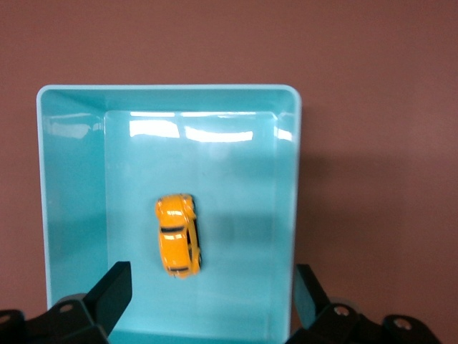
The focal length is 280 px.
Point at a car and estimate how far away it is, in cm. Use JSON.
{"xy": [179, 238], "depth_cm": 32.5}
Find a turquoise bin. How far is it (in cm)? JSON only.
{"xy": [122, 147], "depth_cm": 36.1}
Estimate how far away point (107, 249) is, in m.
0.376
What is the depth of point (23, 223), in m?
0.381
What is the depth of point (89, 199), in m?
0.339
